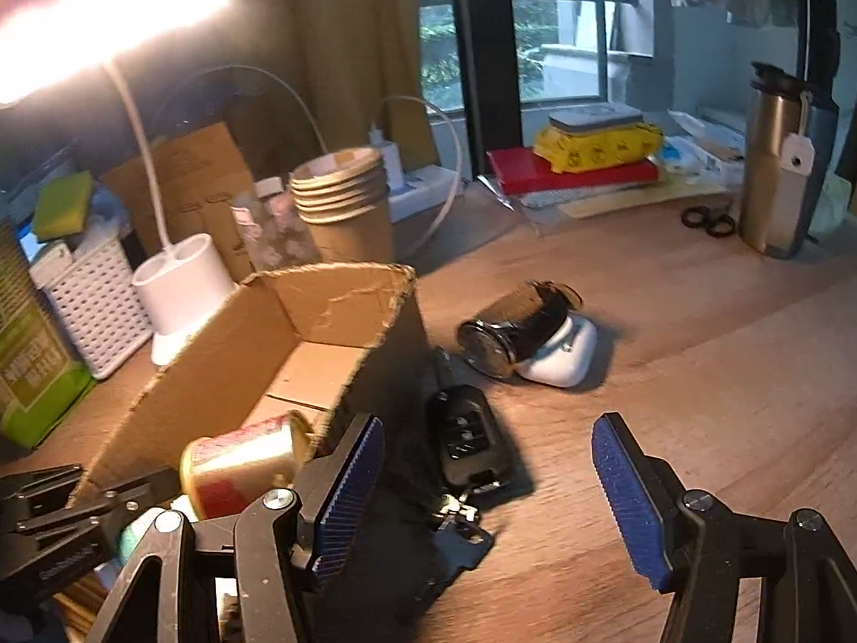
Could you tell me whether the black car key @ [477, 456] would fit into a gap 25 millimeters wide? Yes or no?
No
